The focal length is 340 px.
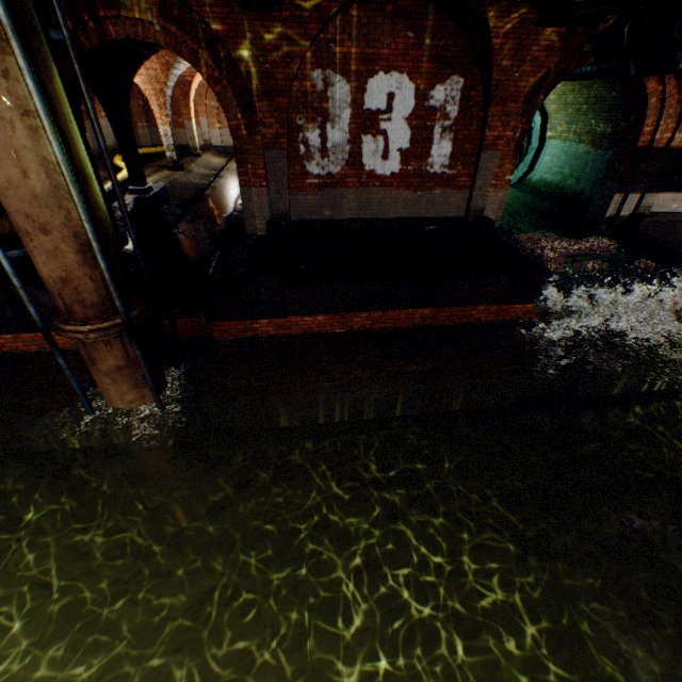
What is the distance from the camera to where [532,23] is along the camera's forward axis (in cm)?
607

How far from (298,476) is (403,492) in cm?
272

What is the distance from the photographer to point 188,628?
6.68 metres

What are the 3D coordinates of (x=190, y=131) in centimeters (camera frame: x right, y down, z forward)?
(-864, -1200, 1955)

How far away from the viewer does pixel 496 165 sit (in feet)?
27.1

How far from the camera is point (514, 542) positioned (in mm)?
7930

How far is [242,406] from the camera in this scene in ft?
28.8

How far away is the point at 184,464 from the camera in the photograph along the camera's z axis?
21.8 feet

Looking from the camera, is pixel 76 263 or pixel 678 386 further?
pixel 678 386

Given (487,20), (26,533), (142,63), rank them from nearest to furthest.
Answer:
(487,20) → (26,533) → (142,63)

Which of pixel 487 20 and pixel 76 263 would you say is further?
pixel 487 20

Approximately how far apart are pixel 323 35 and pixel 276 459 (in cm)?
951

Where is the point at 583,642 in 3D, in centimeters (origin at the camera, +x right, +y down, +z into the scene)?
(461, 572, 648)

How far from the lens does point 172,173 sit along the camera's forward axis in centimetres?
1584

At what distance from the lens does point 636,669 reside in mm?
6281

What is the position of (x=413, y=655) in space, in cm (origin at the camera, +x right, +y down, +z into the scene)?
(137, 592, 641)

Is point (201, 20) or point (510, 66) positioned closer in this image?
point (201, 20)

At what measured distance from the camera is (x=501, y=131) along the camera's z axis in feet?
25.6

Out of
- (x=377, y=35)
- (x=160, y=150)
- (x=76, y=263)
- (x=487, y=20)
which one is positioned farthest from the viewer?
(x=160, y=150)

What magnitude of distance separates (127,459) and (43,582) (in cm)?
268

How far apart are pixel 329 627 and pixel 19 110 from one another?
901 centimetres

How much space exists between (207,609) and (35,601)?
11.2 ft

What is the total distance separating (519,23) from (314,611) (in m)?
11.6
